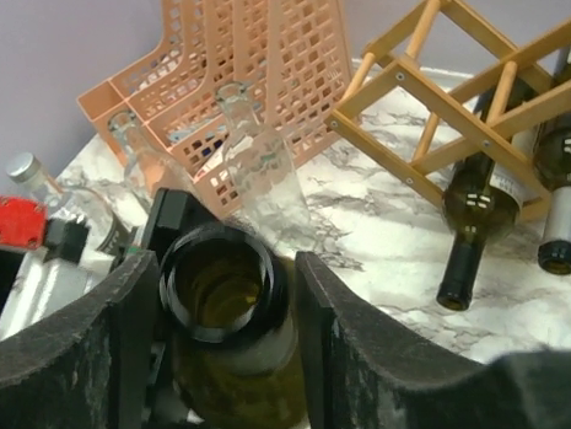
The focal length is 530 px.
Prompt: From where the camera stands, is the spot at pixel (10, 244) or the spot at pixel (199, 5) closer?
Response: The spot at pixel (10, 244)

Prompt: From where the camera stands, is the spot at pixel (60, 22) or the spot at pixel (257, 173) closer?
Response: The spot at pixel (257, 173)

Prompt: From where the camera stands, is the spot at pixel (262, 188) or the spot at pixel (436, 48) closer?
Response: The spot at pixel (262, 188)

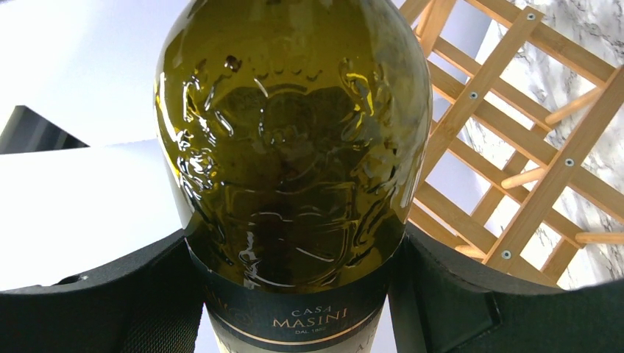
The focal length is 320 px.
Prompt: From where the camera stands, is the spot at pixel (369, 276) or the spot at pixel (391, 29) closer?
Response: The spot at pixel (391, 29)

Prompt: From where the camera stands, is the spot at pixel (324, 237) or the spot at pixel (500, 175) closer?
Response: The spot at pixel (324, 237)

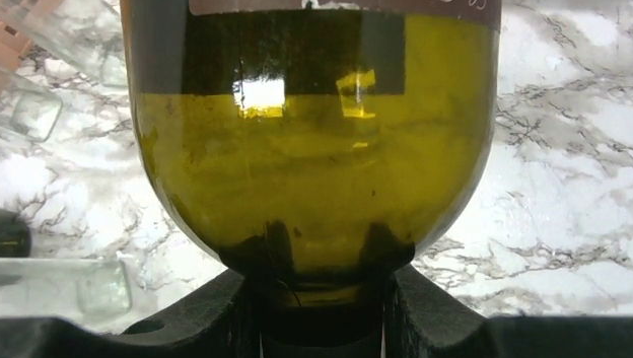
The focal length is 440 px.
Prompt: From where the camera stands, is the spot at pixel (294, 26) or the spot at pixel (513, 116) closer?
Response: The spot at pixel (294, 26)

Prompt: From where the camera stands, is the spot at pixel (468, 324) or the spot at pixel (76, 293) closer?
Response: The spot at pixel (468, 324)

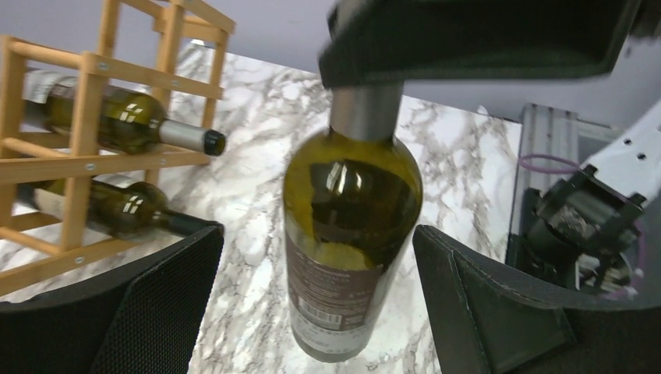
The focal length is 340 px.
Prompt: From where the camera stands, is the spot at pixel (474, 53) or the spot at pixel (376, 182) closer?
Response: The spot at pixel (474, 53)

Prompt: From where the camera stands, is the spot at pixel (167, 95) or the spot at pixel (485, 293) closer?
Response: The spot at pixel (485, 293)

